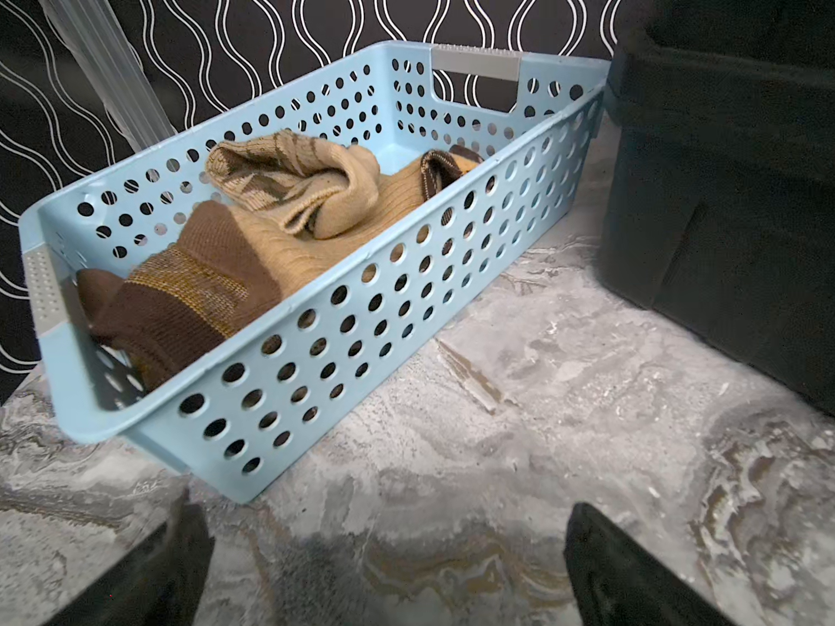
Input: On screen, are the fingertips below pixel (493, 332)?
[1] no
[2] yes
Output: [2]
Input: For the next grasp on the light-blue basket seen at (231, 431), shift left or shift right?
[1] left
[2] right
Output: [1]
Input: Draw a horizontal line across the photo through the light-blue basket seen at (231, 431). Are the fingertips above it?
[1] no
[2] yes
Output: [1]
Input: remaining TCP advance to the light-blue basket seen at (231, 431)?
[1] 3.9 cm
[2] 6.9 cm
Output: [1]
